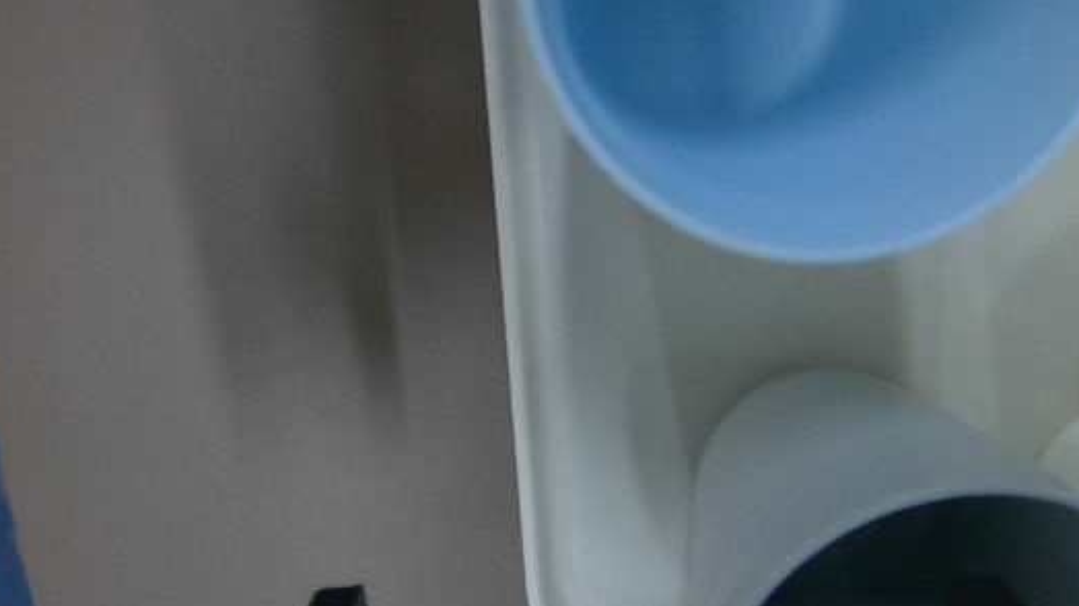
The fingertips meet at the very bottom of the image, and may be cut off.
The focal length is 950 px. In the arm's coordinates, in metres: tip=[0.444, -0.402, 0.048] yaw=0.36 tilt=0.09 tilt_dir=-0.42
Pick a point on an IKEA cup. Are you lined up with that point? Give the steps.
IKEA cup: pixel (845, 495)
Going straight down, the gripper lands at: (622, 485)
Error right in the image ≈ 0.030 m
Error up in the image ≈ 0.021 m
Image right, in the arm's axes = (cos(yaw), sin(yaw)) = (cos(0.36), sin(0.36)) = (0.936, 0.352)
Image up, in the arm's axes = (-sin(yaw), cos(yaw)) = (-0.352, 0.936)
Move = error right · image right + error up · image up = 0.030 · (0.936, 0.352) + 0.021 · (-0.352, 0.936) = (0.021, 0.030) m
New position = tip + move = (0.444, -0.402) + (0.021, 0.030) = (0.465, -0.372) m
Distance to move = √(0.021² + 0.030²) = 0.037 m
Lined up (within 0.02 m)? 0.037 ≥ 0.02, so no
